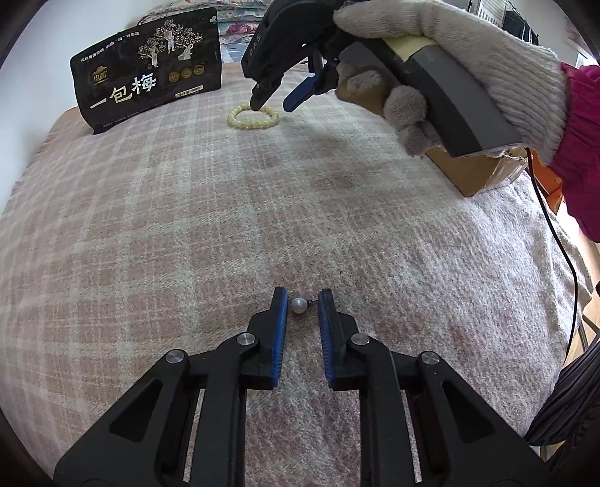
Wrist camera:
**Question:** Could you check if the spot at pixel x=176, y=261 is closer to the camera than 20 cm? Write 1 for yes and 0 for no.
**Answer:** 1

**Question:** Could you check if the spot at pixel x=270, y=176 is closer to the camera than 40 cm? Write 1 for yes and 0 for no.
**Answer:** 1

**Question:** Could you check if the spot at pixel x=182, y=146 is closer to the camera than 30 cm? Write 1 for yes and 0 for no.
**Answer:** 1

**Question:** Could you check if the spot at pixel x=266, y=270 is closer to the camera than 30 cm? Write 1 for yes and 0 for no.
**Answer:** 1

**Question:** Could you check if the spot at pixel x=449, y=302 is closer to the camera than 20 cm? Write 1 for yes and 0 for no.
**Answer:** 1

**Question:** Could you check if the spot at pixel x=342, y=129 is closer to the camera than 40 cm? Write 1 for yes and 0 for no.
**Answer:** 1

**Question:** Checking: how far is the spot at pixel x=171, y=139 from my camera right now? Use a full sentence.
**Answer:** The spot at pixel x=171, y=139 is at a depth of 20.4 cm.

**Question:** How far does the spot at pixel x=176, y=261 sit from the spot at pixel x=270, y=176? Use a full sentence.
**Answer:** Going straight from the spot at pixel x=270, y=176 to the spot at pixel x=176, y=261 covers 9.5 cm.

